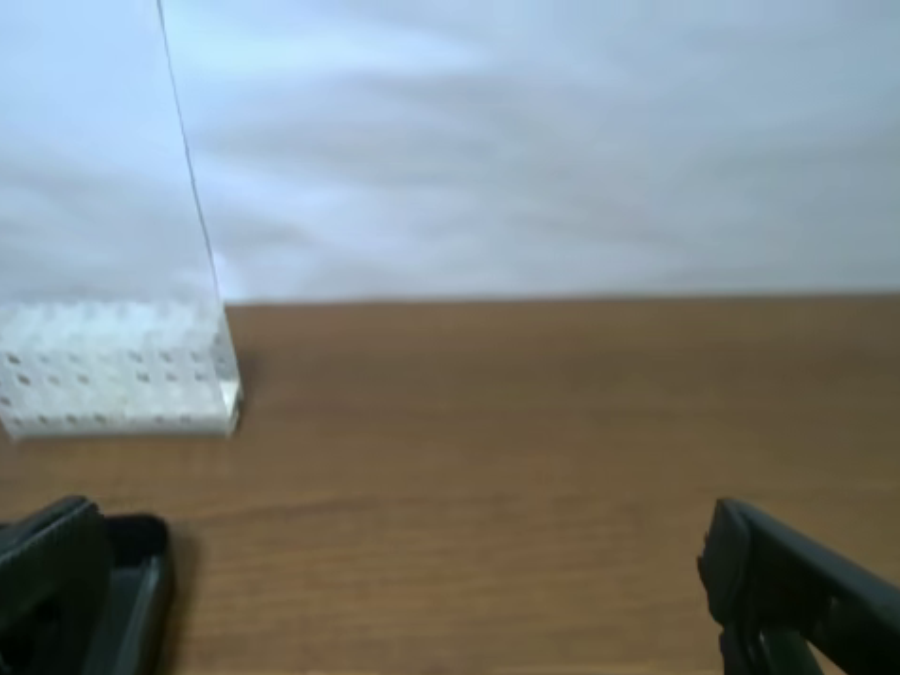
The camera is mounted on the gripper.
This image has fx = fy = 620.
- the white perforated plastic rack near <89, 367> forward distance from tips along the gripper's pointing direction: 31.1 centimeters
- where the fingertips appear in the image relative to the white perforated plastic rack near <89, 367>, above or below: Below
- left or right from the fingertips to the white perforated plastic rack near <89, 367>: Left
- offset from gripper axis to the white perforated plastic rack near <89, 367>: Left 23.5 centimeters / down 15.3 centimeters
